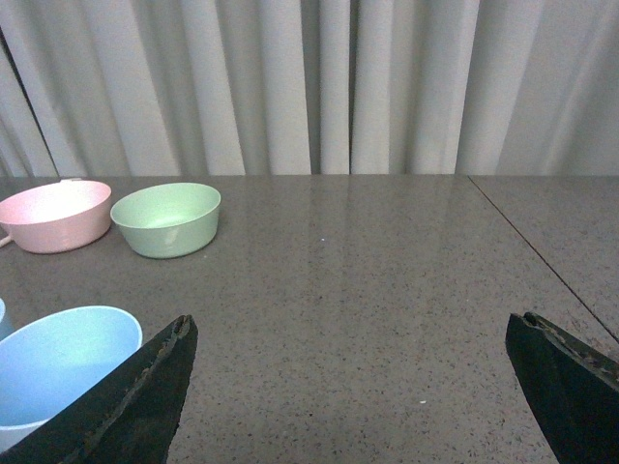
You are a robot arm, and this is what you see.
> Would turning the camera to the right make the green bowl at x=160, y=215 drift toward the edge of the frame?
yes
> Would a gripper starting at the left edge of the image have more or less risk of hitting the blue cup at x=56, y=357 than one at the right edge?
more
